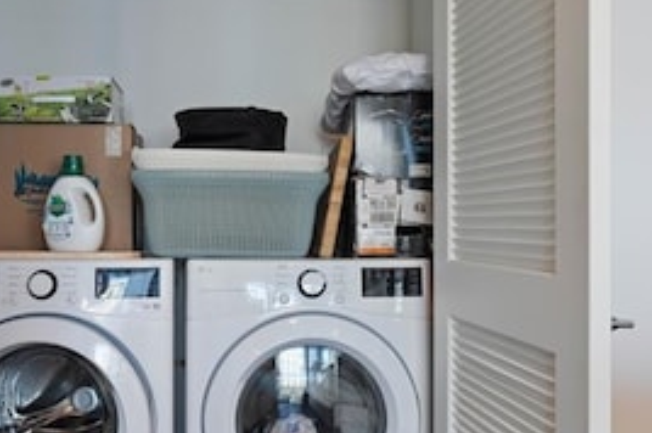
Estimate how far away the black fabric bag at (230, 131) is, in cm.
224.2
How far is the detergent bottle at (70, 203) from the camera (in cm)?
205.5
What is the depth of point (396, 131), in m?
2.090
